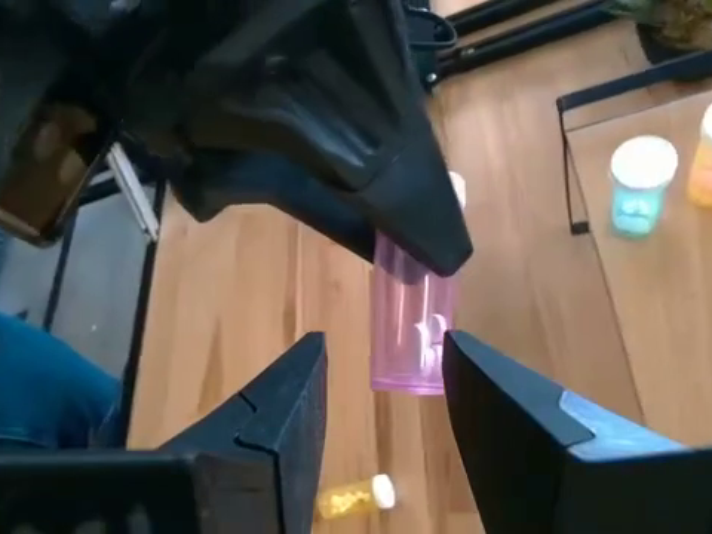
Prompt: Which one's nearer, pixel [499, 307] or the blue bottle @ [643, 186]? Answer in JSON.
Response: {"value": "blue bottle @ [643, 186]"}

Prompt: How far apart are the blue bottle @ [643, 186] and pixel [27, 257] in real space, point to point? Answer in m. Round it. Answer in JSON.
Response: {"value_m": 2.65}

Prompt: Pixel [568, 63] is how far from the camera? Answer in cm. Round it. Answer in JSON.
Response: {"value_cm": 49}

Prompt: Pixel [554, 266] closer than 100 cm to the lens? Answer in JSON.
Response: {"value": true}

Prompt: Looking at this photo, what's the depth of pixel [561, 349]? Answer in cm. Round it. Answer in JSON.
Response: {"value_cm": 40}

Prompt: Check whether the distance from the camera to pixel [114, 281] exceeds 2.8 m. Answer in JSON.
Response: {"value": false}

